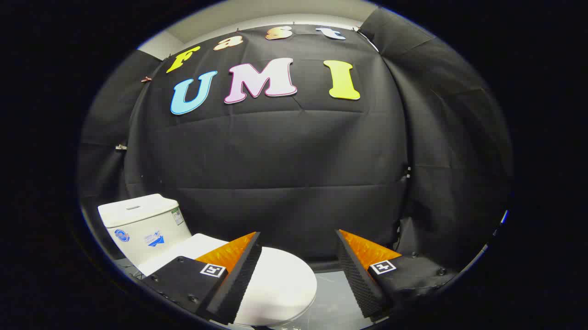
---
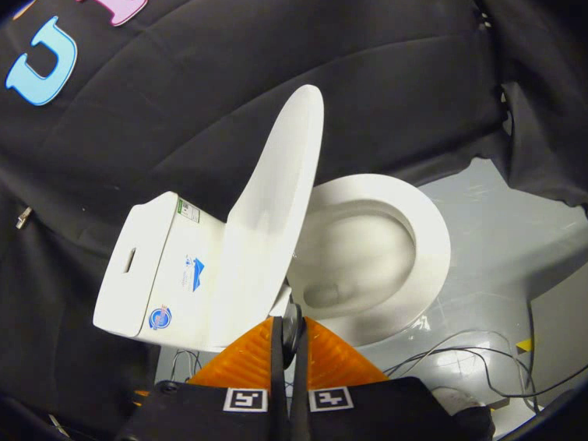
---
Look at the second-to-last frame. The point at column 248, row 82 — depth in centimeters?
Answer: ~61.9 cm.
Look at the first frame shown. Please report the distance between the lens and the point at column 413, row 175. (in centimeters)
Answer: ~63.8 cm.
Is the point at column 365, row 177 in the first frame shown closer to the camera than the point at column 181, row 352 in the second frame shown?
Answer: Yes.
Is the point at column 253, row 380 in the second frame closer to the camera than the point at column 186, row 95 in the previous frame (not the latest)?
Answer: Yes.
